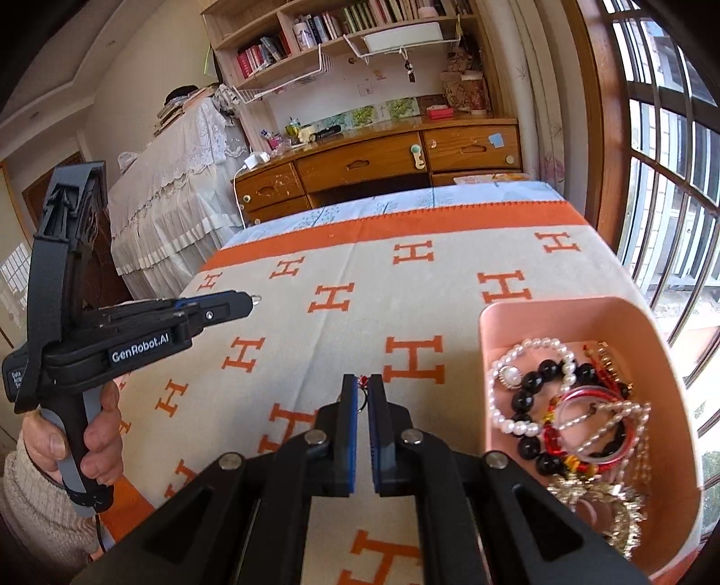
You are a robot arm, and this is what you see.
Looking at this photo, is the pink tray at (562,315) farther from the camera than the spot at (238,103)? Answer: Nope.
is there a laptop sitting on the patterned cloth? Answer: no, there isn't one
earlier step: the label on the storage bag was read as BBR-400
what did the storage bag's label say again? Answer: it said BBR-400.
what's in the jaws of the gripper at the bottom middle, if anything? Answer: it has a small, thin dark item with a bit of red on it at its tips.
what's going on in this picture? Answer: two grippers, one of them held by a person's hand, are over a cream cloth with orange h shapes, next to a pink tray of beaded jewelry, with a wooden desk and bookshelves behind.
